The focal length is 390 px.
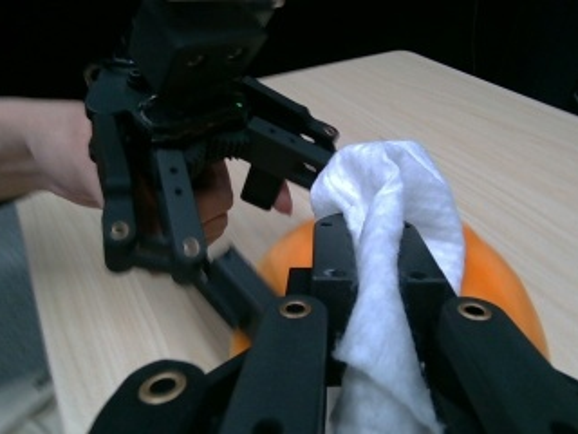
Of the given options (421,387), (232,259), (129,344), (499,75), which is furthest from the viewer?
(499,75)

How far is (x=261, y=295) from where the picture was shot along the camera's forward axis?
0.129 m

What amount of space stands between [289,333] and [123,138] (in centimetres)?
12.5

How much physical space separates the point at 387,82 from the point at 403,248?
0.531 metres

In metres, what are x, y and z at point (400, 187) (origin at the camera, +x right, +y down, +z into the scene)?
(0.027, -0.007, 0.092)

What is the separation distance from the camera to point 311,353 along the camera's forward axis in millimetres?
57

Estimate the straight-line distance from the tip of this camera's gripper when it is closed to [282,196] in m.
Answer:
0.125

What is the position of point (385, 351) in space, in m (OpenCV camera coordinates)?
(0.017, 0.024, 0.069)

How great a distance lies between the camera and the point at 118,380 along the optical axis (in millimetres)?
225

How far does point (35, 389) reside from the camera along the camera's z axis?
0.321m

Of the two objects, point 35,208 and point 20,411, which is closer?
point 20,411

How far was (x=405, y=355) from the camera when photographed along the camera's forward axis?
0.070 metres

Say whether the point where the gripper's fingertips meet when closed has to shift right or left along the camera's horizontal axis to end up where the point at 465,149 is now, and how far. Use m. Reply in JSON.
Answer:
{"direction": "right", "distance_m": 0.174}

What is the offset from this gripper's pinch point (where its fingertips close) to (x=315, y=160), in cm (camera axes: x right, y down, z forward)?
(-0.6, -3.2, 6.6)

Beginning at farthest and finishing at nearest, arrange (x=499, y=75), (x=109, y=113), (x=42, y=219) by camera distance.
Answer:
(x=499, y=75), (x=42, y=219), (x=109, y=113)

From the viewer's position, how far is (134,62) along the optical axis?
0.164 metres

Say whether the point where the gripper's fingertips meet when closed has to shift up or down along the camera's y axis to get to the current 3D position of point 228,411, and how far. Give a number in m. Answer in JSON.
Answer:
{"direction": "down", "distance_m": 0.017}

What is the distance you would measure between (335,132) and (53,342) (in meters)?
0.208

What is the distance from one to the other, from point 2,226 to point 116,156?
1.455 m

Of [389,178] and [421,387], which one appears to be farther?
[389,178]

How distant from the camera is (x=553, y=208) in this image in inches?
12.98

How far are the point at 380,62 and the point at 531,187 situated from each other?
0.364m

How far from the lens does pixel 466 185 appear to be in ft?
1.181

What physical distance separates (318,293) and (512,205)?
32.5 centimetres

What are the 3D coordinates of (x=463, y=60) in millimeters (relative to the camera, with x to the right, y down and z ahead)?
(667, -597, 1444)

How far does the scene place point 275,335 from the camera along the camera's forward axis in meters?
0.063
